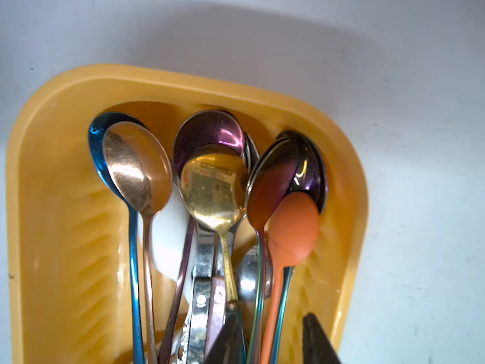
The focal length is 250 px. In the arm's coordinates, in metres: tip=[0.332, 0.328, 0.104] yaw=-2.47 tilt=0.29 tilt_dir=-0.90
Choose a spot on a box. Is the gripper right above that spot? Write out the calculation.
Box: pixel (29, 195)
Spot straight below the gripper: (267, 260)
Error right in the picture ≈ -0.106 m
Error up in the picture ≈ 0.043 m
Picture right, in the arm's axes = (cos(yaw), sin(yaw)) = (cos(-2.47), sin(-2.47)) = (-0.783, -0.622)
Picture up, in the arm's axes = (-sin(yaw), cos(yaw)) = (0.622, -0.783)
Move = error right × picture right + error up × picture up = -0.106 × (-0.783, -0.622) + 0.043 × (0.622, -0.783) = (0.110, 0.032) m
New position = tip + move = (0.332, 0.328) + (0.110, 0.032) = (0.442, 0.360) m
Distance to move = √(0.110² + 0.032²) = 0.115 m
Lined up (within 0.02 m)? 0.115 ≥ 0.02, so no
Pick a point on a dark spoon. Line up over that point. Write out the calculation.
Dark spoon: pixel (308, 164)
Spot straight below the gripper: (267, 260)
Error right in the picture ≈ 0.022 m
Error up in the picture ≈ 0.054 m
Picture right, in the arm's axes = (cos(yaw), sin(yaw)) = (cos(-2.47), sin(-2.47)) = (-0.783, -0.622)
Picture up, in the arm's axes = (-sin(yaw), cos(yaw)) = (0.622, -0.783)
Move = error right × picture right + error up × picture up = 0.022 × (-0.783, -0.622) + 0.054 × (0.622, -0.783) = (0.016, -0.056) m
New position = tip + move = (0.332, 0.328) + (0.016, -0.056) = (0.348, 0.272) m
Distance to move = √(0.016² + (-0.056)²) = 0.058 m
Lined up before the move (within 0.02 m)? 0.058 ≥ 0.02, so no
